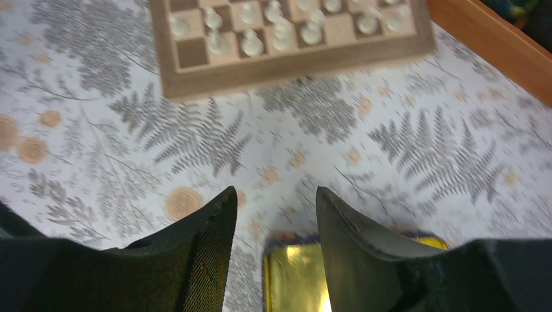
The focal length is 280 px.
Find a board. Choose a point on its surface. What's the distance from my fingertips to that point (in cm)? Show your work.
Where the fingertips would meet: at (277, 193), depth ≈ 14.9 cm
Board: at (202, 74), depth ≈ 28.5 cm
Ahead = object depth − fingertip depth = 28.5 − 14.9 = 13.6 cm
Right of the fingertips ≈ -7.7 cm
Down from the fingertips ≈ -10.4 cm
Straight-line distance = √(ahead² + right² + down²) = √(13.6² + (-7.7)² + (-10.4)²) = 18.8 cm
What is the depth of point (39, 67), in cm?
30.5
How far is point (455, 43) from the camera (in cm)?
32.0
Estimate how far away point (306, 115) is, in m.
0.31
